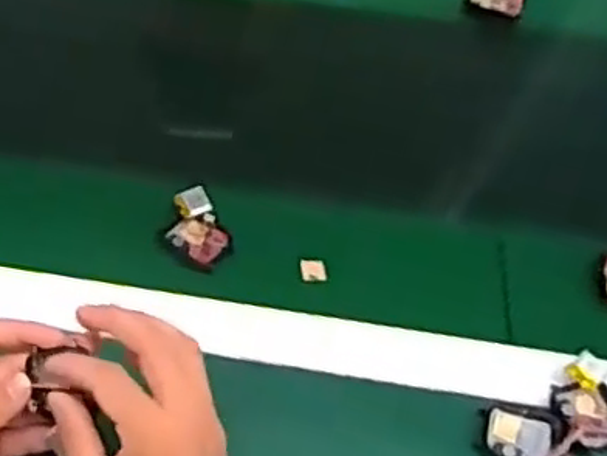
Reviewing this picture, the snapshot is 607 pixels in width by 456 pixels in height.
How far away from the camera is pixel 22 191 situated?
0.618 m

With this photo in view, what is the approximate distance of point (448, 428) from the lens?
1.951 ft

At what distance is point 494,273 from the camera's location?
0.667m

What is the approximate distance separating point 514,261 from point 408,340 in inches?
3.79

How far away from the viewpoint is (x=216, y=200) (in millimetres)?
642

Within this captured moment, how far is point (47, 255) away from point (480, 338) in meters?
0.288

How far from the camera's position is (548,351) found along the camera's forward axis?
2.051 ft

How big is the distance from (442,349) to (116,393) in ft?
0.830

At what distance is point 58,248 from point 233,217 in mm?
121

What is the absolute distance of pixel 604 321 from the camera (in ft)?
2.187

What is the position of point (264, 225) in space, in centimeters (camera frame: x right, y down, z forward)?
(-2.9, -0.1, 64.7)

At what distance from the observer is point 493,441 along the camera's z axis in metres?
0.583

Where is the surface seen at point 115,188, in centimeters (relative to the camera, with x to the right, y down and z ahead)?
(-12.8, -2.8, 62.7)

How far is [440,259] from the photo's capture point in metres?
0.665

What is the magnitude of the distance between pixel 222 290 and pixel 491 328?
0.561 feet

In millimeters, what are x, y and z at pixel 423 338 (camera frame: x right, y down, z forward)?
(72, 73, 633)

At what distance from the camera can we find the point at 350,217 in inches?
26.02
